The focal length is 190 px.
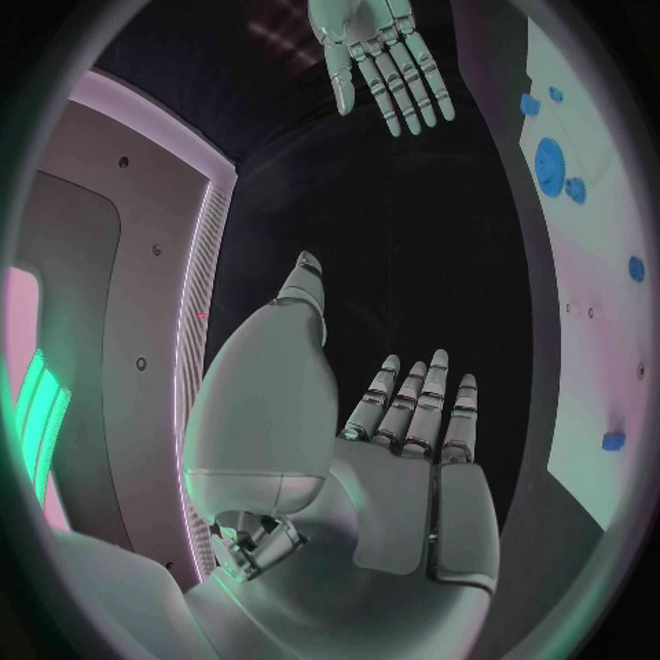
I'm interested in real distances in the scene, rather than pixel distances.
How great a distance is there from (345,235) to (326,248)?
84 mm

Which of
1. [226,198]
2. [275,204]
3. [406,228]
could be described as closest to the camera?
[406,228]

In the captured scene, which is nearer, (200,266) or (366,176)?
(366,176)

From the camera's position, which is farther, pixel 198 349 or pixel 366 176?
pixel 198 349

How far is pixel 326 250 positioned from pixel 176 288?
1073mm

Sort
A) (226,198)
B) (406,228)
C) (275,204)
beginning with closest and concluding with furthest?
1. (406,228)
2. (275,204)
3. (226,198)

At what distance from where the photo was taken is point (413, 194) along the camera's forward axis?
552mm

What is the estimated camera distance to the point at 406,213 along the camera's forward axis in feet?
1.844

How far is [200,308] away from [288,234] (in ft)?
2.731

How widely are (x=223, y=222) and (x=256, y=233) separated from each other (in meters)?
0.548

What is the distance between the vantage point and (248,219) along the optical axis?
0.968m

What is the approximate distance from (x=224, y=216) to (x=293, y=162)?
2.311 ft

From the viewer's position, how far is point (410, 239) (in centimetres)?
55.2

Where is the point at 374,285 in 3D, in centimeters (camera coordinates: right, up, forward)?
(13.4, 12.1, 59.4)

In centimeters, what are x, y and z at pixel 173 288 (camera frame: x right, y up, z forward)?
(-106.5, 23.6, 97.9)

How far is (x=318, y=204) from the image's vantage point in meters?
0.728

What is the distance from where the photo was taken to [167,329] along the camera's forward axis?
37.00 inches

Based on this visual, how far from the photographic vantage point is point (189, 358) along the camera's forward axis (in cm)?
106.1

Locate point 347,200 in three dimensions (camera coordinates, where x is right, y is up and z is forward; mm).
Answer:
(55, 412, 666)

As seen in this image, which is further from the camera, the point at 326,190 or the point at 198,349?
the point at 198,349

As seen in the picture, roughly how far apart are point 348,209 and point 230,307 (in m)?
0.767

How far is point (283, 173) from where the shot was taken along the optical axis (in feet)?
2.780

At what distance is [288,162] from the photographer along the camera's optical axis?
0.845 metres
